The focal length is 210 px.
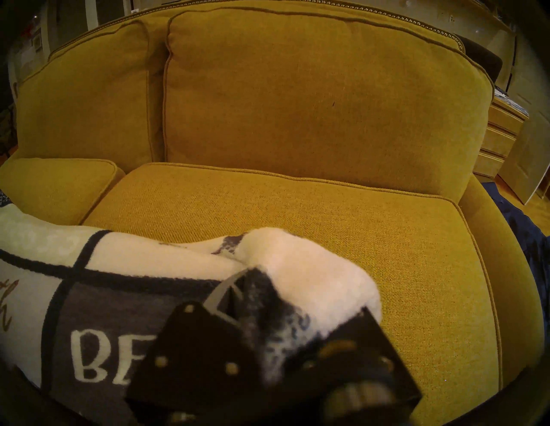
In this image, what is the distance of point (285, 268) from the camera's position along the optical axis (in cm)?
9.3

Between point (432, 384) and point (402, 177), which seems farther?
point (402, 177)

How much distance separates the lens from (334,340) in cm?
6.9

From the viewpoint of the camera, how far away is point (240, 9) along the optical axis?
0.300 meters

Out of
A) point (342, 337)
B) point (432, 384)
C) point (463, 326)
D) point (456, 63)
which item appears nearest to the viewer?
point (342, 337)

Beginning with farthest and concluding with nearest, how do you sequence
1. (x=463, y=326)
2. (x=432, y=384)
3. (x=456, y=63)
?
(x=456, y=63) → (x=463, y=326) → (x=432, y=384)

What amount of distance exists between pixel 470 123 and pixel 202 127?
1.498 ft

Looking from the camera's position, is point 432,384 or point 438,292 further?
point 438,292

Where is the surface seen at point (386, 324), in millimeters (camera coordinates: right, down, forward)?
(103, 102, 171)

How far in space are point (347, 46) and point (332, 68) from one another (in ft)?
0.146

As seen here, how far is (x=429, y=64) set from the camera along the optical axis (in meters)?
0.261

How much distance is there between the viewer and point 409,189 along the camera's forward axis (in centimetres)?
32.0

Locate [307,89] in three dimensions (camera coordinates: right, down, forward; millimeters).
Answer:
(54, -179, 294)

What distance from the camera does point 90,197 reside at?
0.298 m

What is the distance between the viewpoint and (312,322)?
72mm

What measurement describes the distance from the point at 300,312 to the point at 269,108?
0.308 m

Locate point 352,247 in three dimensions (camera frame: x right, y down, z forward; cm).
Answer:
(9.3, 4.2, 23.4)

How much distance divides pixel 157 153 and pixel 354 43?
418mm

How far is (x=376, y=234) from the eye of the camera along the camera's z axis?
250 millimetres

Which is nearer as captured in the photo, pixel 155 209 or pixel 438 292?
pixel 438 292

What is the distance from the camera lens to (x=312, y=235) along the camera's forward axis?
0.243 meters

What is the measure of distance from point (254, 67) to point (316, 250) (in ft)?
1.027

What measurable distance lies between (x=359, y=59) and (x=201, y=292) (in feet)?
1.169
